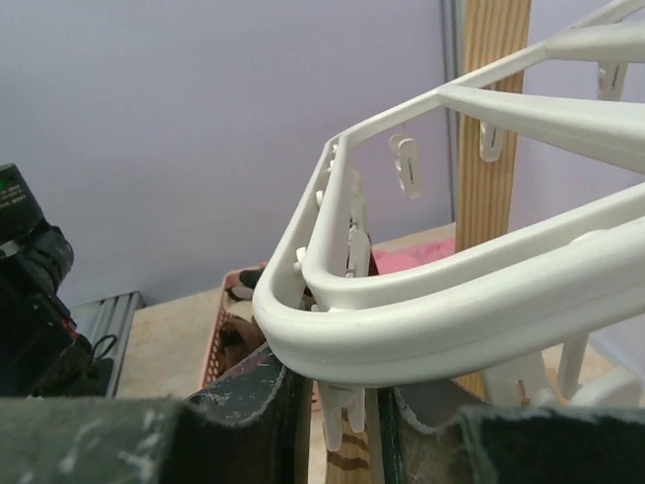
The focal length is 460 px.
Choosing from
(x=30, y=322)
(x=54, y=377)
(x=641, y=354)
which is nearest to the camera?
(x=30, y=322)

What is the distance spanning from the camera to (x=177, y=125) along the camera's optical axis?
0.861m

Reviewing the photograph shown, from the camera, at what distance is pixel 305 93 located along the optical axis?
2.869 feet

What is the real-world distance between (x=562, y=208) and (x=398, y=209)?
394mm

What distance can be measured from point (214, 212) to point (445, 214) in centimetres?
51.1

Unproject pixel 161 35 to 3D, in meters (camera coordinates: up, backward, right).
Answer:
(0.345, -0.792, -0.268)

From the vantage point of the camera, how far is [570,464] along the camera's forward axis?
0.030 meters

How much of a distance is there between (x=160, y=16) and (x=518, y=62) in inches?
25.53

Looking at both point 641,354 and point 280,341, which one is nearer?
point 280,341

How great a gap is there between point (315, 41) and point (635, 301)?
851 millimetres

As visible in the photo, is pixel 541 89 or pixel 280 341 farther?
pixel 541 89

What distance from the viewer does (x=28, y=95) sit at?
2.620ft

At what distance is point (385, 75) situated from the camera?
88.6cm

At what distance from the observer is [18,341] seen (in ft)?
1.289

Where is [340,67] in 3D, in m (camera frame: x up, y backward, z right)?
(0.326, -0.864, 0.036)

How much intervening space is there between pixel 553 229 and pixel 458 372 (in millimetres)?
33

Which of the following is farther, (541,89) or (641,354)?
(541,89)

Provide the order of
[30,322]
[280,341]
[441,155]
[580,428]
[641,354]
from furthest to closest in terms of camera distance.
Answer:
1. [441,155]
2. [641,354]
3. [30,322]
4. [280,341]
5. [580,428]

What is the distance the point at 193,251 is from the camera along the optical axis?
0.978m

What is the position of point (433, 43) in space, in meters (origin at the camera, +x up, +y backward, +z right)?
(0.382, -0.873, 0.214)

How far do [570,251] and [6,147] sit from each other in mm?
968

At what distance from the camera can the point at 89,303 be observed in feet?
3.246

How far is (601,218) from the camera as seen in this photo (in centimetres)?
8.2
